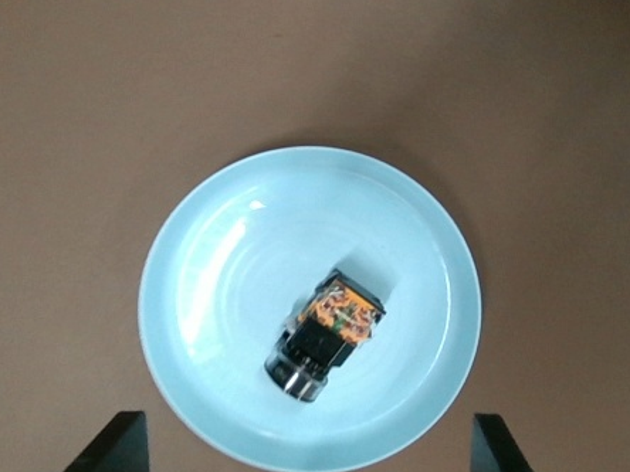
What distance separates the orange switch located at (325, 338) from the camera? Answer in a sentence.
Measured from the camera, the orange switch located at (325, 338) is 28.6 cm away.
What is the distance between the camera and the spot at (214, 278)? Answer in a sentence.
Along the camera's viewing axis, the spot at (214, 278) is 30.6 cm out.
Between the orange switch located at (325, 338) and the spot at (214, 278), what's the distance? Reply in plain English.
Straight-line distance, the orange switch located at (325, 338) to the spot at (214, 278): 7.0 cm.
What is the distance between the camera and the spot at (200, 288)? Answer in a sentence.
The camera's distance to the spot at (200, 288) comes out to 30.7 cm.
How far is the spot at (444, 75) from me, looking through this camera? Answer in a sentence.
From where the picture was taken, the spot at (444, 75) is about 29.2 cm away.
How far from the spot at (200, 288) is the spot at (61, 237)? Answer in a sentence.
The spot at (61, 237) and the spot at (200, 288) are 8.3 cm apart.
